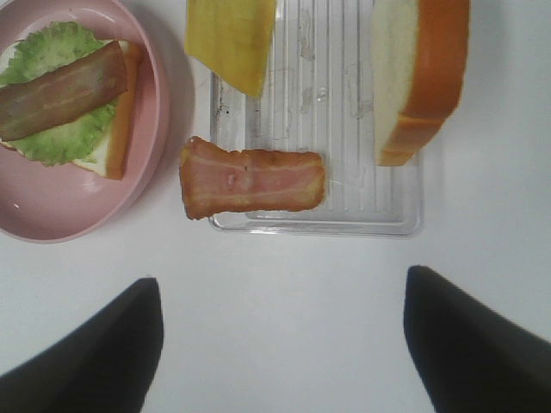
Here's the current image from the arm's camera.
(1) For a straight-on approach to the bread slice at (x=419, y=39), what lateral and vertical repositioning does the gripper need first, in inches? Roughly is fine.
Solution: 2 inches right, 3 inches up
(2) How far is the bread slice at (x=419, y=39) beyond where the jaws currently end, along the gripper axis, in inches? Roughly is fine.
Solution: 3 inches
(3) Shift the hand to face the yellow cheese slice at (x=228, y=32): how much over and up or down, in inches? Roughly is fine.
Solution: 1 inch left, 3 inches up
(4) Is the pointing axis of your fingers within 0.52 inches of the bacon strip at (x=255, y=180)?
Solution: no
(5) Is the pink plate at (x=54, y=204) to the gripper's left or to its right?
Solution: left
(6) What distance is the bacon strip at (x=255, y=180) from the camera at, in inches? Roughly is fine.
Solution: 12 inches
